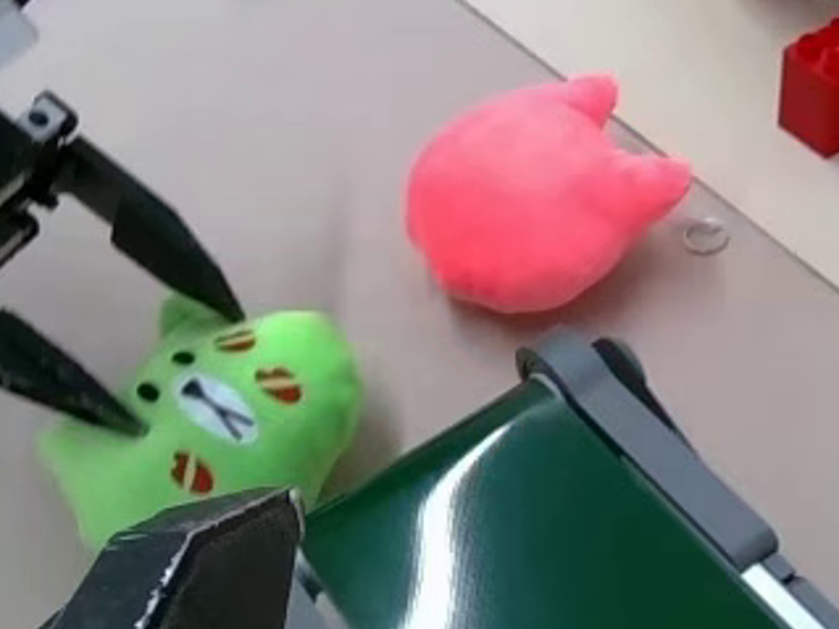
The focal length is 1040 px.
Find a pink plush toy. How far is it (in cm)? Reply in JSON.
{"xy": [524, 203], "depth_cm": 35.5}
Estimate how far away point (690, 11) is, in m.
0.483
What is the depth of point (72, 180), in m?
0.333
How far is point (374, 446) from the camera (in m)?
0.354
